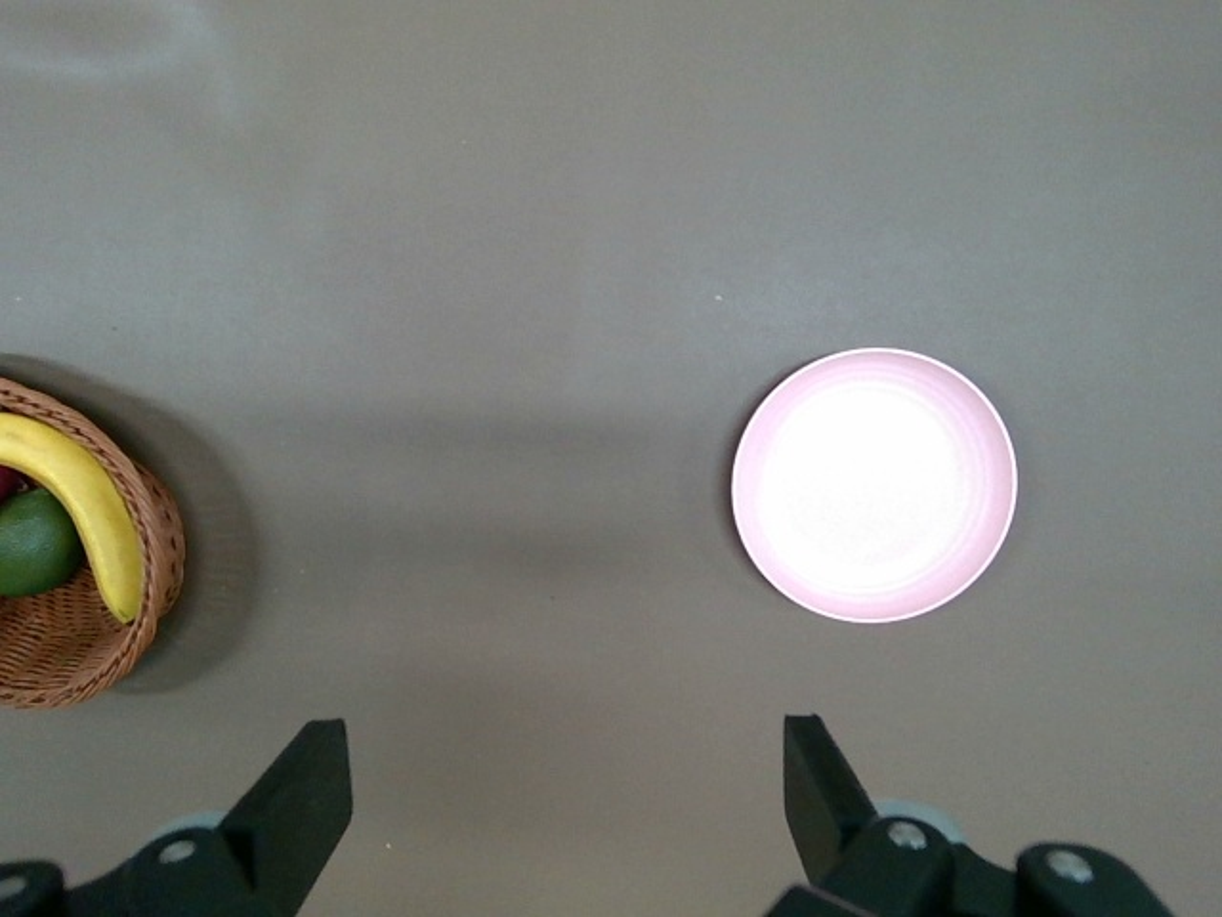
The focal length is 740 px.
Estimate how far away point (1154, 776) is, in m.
0.551
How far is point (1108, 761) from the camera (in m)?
0.554
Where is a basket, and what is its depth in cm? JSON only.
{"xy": [65, 648], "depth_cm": 60.1}
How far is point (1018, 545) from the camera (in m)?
0.541
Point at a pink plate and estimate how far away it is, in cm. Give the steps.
Location: (875, 472)
Endpoints: (734, 467), (1014, 502)
Size in the image = sqrt((1014 - 734)^2 + (502 - 467)^2) = 282 px
Real size ≈ 19.9 cm
Depth = focal length * real size / size in the image = 740 * 19.9 / 282 = 52.2 cm
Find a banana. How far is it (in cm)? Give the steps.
Location: (35, 447)
Endpoints: (14, 415), (142, 587)
Size in the image = sqrt((142 - 14)^2 + (587 - 415)^2) = 214 px
Real size ≈ 15.2 cm
Depth = focal length * real size / size in the image = 740 * 15.2 / 214 = 52.6 cm
